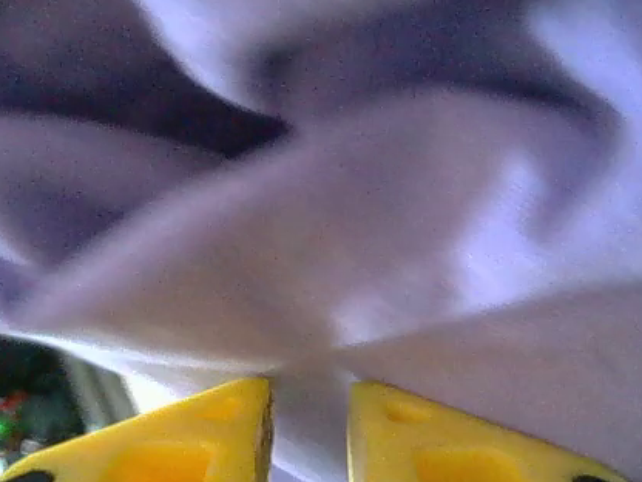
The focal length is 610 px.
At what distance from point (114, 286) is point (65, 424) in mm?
401

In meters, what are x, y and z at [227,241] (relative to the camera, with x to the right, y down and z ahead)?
(-0.011, 0.000, 0.070)

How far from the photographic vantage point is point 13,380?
453mm

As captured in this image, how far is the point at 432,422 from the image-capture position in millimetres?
79

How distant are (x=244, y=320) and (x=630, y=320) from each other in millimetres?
44

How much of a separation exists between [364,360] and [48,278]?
42 mm

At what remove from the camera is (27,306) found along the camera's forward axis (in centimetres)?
7.5

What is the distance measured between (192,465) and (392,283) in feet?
0.107

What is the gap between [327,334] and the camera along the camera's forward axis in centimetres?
7.9

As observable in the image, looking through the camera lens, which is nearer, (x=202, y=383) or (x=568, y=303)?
(x=568, y=303)

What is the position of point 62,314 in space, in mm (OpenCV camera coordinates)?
(-32, 9, 74)

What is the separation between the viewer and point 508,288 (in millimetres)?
64

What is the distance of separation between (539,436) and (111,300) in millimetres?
54

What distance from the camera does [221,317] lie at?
0.254 ft

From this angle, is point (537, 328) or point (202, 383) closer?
point (537, 328)

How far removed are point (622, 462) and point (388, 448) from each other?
0.085ft

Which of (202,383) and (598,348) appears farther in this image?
(202,383)

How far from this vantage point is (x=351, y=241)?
2.73 inches

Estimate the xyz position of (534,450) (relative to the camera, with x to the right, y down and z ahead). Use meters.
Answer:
(0.025, 0.024, 0.072)

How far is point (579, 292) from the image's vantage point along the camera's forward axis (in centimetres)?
6.3

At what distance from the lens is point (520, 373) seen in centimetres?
7.3
